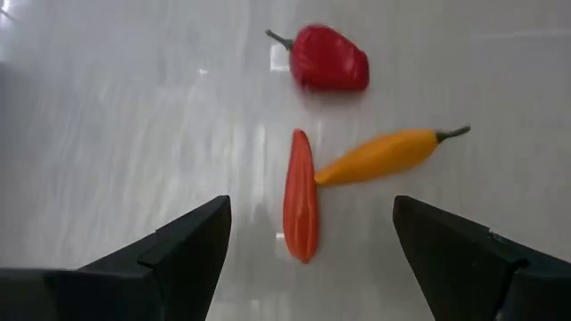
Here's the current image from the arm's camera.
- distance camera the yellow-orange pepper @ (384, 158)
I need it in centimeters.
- Close to 12.3 centimeters.
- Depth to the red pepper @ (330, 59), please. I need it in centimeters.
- I'd say 12.4 centimeters.
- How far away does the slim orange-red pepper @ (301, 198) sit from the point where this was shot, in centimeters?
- Its depth is about 12.6 centimeters.
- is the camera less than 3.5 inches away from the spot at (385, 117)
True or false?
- False
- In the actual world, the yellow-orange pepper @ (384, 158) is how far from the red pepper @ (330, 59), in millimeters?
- Estimated: 48 millimeters.
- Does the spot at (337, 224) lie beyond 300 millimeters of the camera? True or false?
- False
